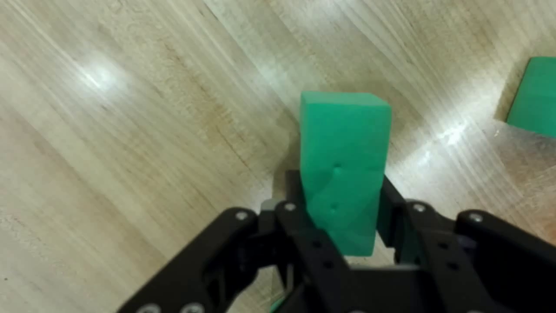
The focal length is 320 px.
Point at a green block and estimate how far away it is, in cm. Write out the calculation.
Location: (346, 118)
Edges: (300, 172), (383, 175)
Apparent span = √((383 - 300)² + (175 - 172)²) = 83 px
True span ≈ 3.7 cm
Distance = focal length · true span / apparent span = 320 · 3.7 / 83 = 14.3 cm
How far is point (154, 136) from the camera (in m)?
0.195
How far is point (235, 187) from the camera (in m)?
0.203
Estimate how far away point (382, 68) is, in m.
0.175
